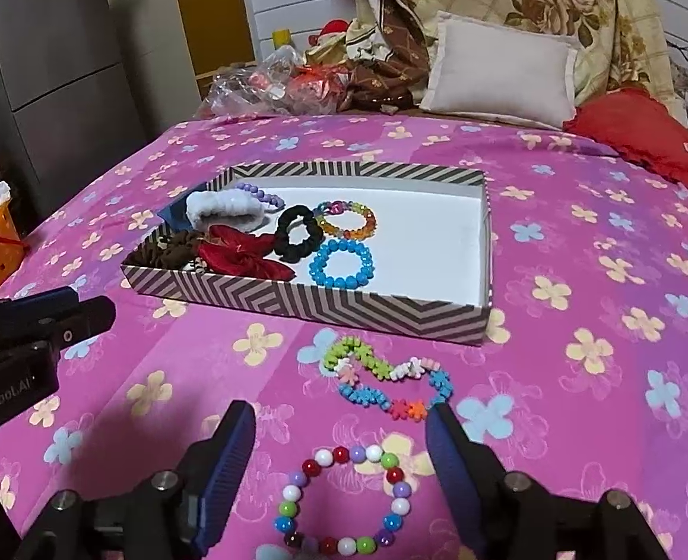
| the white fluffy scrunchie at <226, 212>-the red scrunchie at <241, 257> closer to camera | The red scrunchie |
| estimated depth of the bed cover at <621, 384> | 0.189 m |
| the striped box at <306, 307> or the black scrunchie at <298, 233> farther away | The black scrunchie |
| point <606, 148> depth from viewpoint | 0.515 m |
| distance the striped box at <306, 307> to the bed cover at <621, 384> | 0.236 m |
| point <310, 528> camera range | 0.153 m |
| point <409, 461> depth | 0.179 m |
